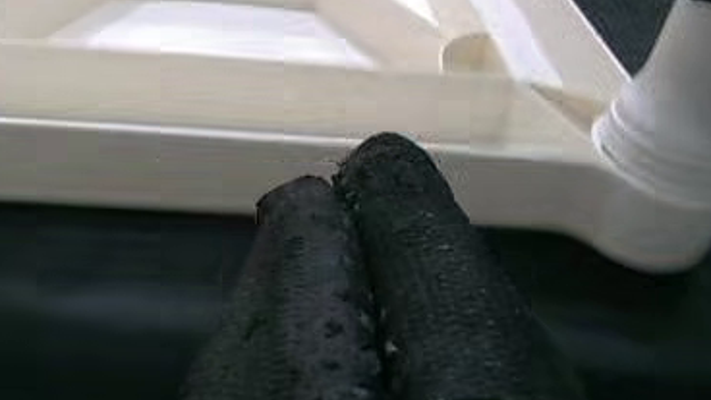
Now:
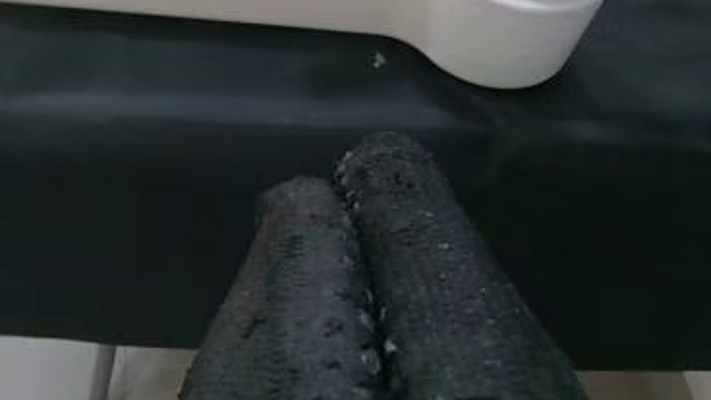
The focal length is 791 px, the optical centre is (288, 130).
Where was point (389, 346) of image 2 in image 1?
on the gripper
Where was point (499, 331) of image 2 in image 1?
on the gripper
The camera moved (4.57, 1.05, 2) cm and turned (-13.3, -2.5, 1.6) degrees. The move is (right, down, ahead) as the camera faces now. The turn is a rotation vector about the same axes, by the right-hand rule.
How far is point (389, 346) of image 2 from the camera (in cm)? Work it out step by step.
Same point in image 1: it moves with the camera, so can't triangulate
Depth by eye ≈ 6.4 cm
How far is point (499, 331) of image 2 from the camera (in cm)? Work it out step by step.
Same point in image 1: it moves with the camera, so can't triangulate
Depth by eye ≈ 6.2 cm
